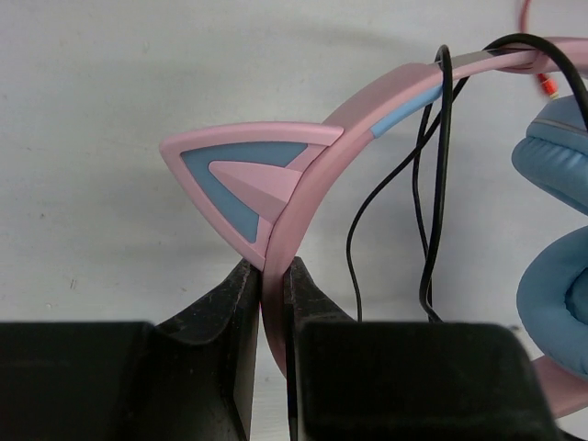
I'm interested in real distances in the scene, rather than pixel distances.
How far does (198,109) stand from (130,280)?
0.113m

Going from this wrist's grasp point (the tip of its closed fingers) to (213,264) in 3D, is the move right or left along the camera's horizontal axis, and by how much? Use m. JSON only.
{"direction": "left", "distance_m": 0.042}

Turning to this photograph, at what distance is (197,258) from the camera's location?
22.9 centimetres

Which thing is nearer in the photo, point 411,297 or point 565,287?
point 565,287

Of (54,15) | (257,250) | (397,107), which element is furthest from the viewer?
(54,15)

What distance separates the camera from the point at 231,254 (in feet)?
0.763

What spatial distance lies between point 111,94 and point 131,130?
0.023 meters

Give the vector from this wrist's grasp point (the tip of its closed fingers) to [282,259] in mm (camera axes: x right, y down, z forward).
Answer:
(4, -5, -29)

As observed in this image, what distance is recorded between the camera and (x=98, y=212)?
0.700 feet

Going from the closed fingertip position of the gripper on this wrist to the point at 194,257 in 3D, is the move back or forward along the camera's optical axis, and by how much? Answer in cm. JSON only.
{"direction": "forward", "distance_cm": 7.9}

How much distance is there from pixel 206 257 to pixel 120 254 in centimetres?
5.1

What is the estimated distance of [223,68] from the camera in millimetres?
215

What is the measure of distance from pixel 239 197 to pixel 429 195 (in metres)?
0.185

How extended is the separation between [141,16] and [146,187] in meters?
0.097

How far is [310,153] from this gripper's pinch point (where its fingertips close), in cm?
5.9

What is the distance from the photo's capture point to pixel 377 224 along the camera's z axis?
25.0 centimetres

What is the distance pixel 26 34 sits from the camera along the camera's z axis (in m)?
0.193

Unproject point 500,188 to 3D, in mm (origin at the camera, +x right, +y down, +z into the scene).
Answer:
(158, -26, 266)

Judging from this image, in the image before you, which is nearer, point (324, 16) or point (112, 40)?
point (112, 40)

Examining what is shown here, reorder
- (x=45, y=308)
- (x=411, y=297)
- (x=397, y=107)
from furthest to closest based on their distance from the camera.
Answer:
(x=411, y=297) → (x=45, y=308) → (x=397, y=107)

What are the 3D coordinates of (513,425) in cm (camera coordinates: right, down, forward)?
(1.8, 1.7, 2.9)

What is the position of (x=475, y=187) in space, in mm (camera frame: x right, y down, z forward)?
(137, -26, 261)

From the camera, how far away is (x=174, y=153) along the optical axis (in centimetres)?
10.3

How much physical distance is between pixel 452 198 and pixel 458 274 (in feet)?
0.189

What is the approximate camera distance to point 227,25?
0.212m

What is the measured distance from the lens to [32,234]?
0.208 m

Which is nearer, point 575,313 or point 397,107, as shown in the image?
point 397,107
